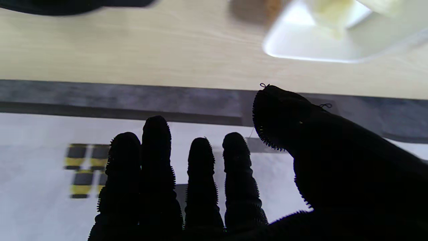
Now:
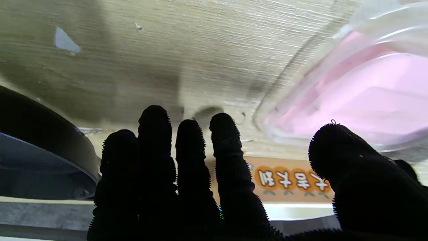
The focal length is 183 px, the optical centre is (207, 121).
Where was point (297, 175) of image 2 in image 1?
out of view
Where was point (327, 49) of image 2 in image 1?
out of view
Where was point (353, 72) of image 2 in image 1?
out of view
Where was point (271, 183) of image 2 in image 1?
out of view
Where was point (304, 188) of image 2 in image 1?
out of view
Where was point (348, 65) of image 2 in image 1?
out of view
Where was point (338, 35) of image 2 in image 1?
out of view
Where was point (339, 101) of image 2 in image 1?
out of view
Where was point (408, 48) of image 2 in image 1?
out of view
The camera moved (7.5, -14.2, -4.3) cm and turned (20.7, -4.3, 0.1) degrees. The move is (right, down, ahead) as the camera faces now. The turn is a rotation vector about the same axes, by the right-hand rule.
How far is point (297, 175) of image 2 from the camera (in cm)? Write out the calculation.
Match in image 1: out of view, so can't triangulate
Estimated depth ≈ 21.5 cm
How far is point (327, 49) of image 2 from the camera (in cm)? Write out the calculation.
Match in image 1: out of view, so can't triangulate
Estimated depth ≈ 9.7 cm
